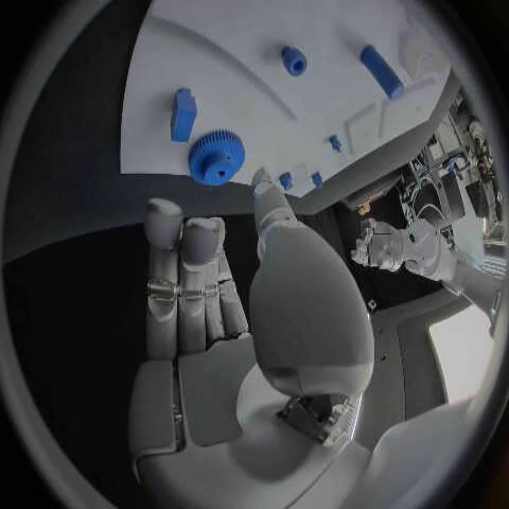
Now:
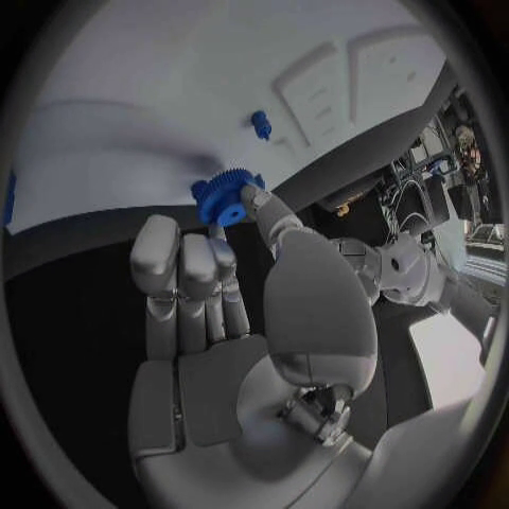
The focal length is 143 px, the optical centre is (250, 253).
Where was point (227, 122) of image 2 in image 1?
[317, 140]
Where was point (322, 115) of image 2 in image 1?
[362, 138]
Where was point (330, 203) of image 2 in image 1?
[352, 201]
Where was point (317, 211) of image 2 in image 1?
[340, 209]
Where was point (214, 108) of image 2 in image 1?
[316, 133]
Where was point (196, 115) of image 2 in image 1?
[307, 134]
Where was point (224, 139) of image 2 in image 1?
[311, 149]
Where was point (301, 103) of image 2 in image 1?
[354, 133]
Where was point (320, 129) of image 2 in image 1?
[359, 146]
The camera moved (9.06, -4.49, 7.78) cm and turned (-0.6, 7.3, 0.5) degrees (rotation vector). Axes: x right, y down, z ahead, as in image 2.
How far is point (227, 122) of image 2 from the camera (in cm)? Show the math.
Match in image 1: (317, 140)
Lens distortion: too large to triangulate
Depth by eye: about 9.7 cm
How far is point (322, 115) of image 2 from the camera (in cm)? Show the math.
Match in image 1: (362, 138)
Lens distortion: too large to triangulate
Depth by eye: about 10.7 cm
